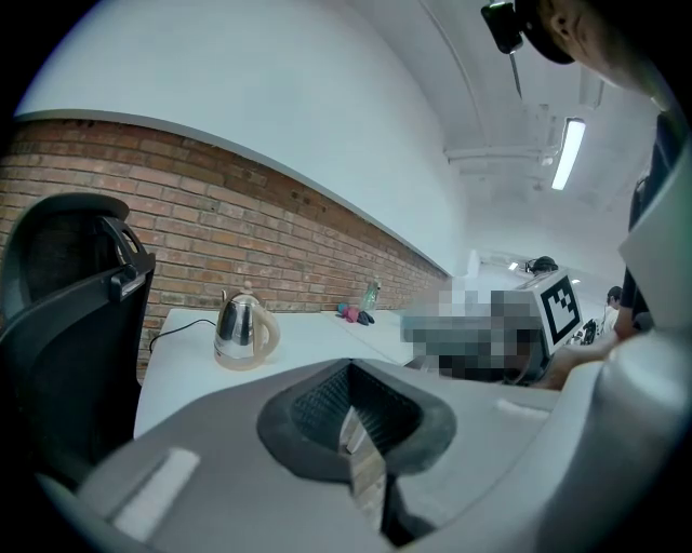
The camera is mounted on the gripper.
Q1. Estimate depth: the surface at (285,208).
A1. The camera is 76.3 cm from the surface at (285,208).

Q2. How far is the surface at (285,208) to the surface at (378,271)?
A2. That's roughly 91.8 cm.

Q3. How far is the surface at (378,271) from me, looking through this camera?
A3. Its depth is about 140.8 cm.

